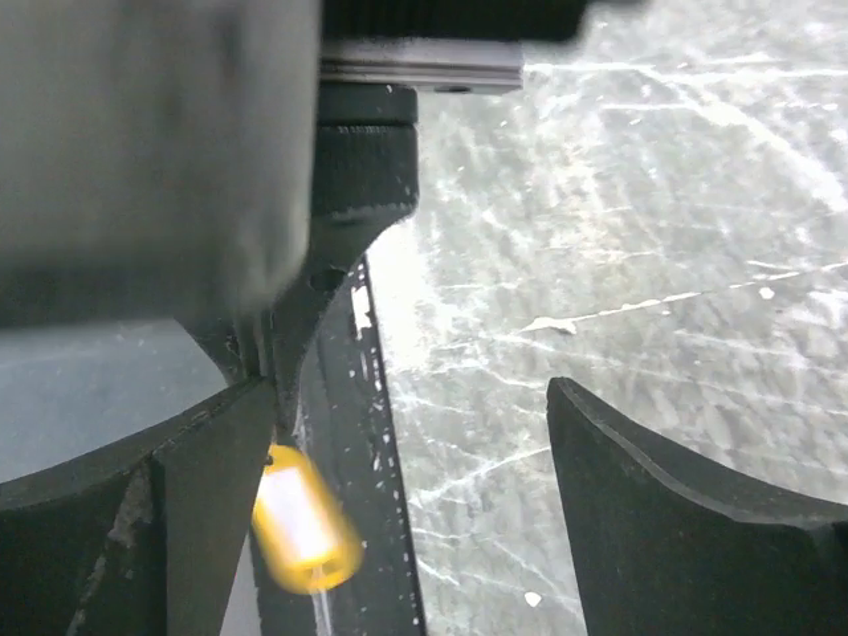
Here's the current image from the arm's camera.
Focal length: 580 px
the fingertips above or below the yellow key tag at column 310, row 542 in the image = above
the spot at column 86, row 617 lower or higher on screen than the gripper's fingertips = lower
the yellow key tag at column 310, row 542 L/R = left
